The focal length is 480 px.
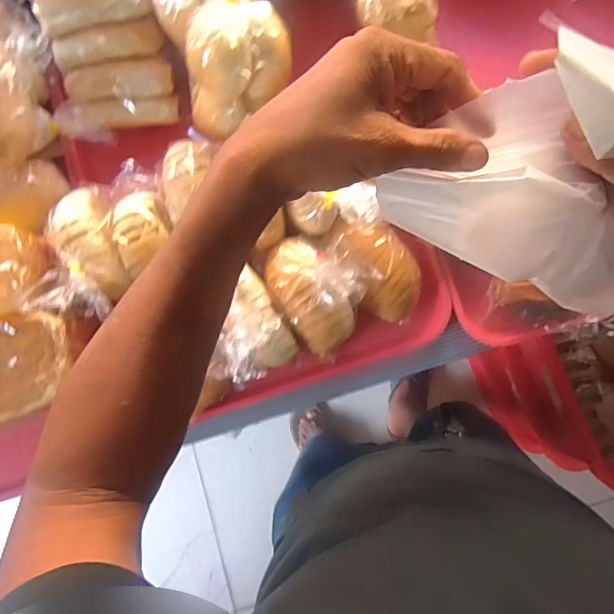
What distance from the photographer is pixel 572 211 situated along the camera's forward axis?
25.2 centimetres

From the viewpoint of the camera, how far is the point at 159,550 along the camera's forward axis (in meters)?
1.288

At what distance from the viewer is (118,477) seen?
26.9cm

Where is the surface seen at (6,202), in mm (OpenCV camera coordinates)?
(-357, -126, 577)

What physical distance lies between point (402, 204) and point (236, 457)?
1.155 metres

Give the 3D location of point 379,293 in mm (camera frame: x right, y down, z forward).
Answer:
(84, -17, 542)

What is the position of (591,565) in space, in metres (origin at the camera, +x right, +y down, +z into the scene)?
(0.142, 0.128, 0.238)

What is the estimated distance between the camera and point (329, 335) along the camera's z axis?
0.535 m

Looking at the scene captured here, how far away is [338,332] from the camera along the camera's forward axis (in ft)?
1.763

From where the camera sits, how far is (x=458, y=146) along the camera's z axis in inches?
9.70

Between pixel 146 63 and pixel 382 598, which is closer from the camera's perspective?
pixel 382 598

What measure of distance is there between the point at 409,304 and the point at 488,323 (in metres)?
0.103

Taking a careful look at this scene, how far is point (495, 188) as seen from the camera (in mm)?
250

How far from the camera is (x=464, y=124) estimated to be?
0.851ft

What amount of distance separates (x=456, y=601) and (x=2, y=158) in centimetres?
62.6

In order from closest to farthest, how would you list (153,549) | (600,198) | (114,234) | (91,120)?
(600,198) → (114,234) → (91,120) → (153,549)

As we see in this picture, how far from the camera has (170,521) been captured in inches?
51.17

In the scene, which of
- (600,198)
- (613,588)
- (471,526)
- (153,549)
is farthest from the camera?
(153,549)

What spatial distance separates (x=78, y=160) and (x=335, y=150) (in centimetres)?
51.3

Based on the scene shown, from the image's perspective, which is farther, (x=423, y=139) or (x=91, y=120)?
(x=91, y=120)

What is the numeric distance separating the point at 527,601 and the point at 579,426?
66.4 cm

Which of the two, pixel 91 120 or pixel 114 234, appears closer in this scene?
pixel 114 234

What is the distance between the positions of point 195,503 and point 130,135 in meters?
1.033
